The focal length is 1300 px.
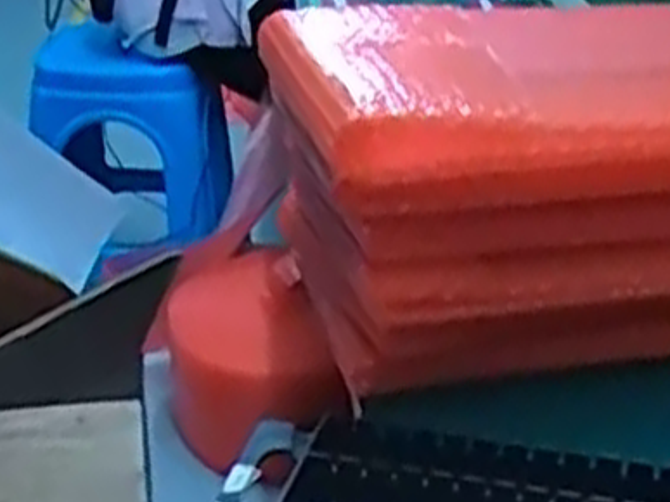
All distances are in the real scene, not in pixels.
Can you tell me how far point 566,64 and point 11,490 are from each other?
0.64 metres

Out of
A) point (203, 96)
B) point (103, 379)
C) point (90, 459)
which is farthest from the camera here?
point (203, 96)

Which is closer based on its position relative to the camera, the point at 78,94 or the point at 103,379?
the point at 103,379

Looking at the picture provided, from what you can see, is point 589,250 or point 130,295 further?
point 130,295

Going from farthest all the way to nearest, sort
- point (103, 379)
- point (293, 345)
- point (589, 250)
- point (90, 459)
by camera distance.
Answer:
point (293, 345), point (103, 379), point (90, 459), point (589, 250)

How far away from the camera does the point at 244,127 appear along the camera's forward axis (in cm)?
244.4

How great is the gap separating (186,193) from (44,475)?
4.321 feet

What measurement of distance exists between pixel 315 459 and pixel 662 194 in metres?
0.24

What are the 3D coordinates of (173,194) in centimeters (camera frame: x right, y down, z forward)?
(-30.1, -10.5, 242.4)

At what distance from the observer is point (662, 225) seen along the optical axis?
0.73 m

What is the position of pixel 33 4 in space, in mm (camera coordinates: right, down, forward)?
(-537, -439, 2316)

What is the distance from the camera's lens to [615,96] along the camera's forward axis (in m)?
0.72

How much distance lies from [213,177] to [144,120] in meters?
0.18

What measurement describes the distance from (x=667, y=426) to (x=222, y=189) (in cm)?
178.7

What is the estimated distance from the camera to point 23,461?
116.0cm

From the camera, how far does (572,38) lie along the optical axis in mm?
773

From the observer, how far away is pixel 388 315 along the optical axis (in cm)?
70.8

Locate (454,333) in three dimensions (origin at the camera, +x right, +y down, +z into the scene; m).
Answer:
(0.066, 0.045, 0.713)

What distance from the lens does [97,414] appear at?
48.21 inches

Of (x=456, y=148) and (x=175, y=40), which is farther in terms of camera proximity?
(x=175, y=40)

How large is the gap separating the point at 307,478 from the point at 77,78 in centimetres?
182.2

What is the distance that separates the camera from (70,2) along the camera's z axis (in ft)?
8.12

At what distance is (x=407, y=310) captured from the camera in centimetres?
70.5
